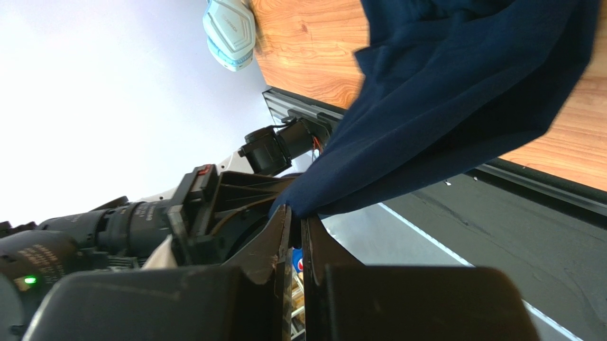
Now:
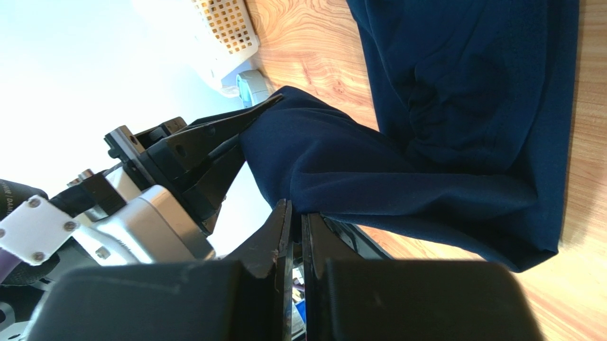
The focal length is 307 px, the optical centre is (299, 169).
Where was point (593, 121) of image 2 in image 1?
out of view
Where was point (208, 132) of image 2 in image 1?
moved
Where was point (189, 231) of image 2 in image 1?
moved
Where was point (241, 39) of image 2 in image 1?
out of view
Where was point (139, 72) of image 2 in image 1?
out of view
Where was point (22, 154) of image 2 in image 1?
out of view
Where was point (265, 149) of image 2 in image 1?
moved
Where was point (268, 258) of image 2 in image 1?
on the gripper
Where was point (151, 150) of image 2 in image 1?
moved
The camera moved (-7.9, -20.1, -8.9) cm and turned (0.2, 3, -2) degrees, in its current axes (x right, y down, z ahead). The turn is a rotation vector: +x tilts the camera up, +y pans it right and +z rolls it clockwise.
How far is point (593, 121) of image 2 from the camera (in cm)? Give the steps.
Match in image 1: out of view, so can't triangulate
Depth by eye ~ 15.6 cm
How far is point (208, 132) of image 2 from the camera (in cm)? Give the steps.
Match in image 1: it moved, so can't triangulate
Depth by eye ~ 19.7 cm
